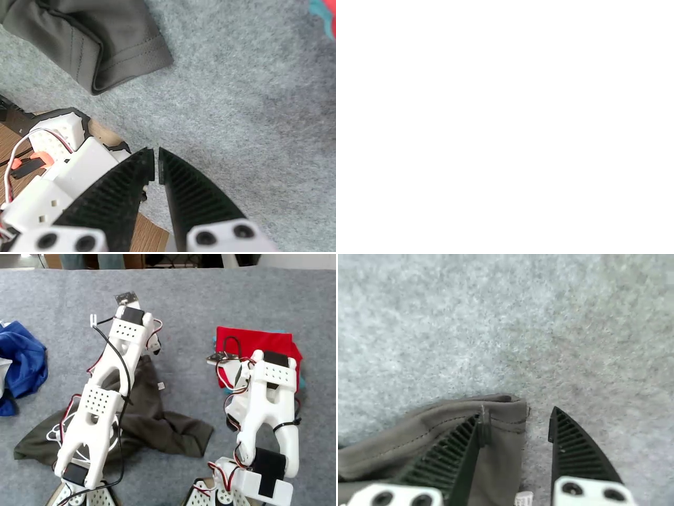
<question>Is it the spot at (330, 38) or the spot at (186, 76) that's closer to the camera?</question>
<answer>the spot at (330, 38)</answer>
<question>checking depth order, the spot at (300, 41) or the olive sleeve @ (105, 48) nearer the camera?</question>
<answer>the spot at (300, 41)</answer>
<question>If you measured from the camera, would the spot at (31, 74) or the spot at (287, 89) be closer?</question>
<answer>the spot at (287, 89)</answer>
